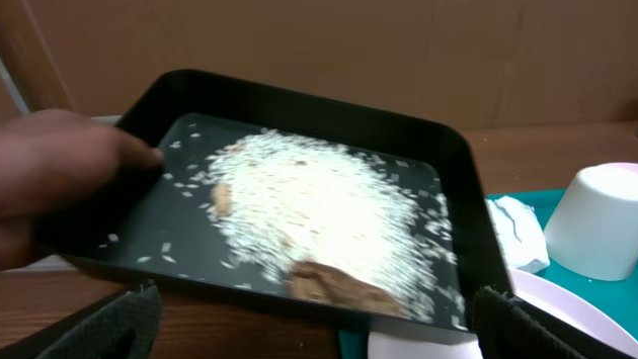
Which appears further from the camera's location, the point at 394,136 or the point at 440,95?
the point at 440,95

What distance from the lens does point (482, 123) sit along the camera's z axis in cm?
61.1

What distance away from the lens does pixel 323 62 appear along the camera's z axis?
556 mm

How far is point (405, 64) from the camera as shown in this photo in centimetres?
55.6

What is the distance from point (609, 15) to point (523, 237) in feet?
1.511

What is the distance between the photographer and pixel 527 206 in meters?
0.354

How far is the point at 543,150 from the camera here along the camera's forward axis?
53.2 cm

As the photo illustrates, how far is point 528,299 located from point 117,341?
294mm

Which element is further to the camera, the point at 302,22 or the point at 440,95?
the point at 440,95

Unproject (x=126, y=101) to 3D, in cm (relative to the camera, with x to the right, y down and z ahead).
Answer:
(-35.1, -14.2, 59.6)

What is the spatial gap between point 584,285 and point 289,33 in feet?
1.646

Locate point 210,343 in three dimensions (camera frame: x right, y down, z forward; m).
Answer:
(-0.088, 0.133, 0.264)

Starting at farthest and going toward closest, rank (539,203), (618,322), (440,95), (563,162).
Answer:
(440,95) > (563,162) > (539,203) > (618,322)

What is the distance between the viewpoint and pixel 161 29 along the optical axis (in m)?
0.532

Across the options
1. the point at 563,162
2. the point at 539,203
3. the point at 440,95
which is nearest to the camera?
the point at 539,203

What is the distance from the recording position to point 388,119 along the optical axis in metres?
0.310

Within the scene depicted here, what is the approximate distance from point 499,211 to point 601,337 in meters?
0.138

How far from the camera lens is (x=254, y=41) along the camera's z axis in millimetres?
541

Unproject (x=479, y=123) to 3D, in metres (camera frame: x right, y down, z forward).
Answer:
(0.300, -0.104, 0.611)

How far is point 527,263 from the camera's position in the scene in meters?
0.290

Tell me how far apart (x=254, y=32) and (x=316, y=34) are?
100 mm

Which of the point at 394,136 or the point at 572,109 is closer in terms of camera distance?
the point at 394,136

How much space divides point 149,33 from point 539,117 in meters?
0.701
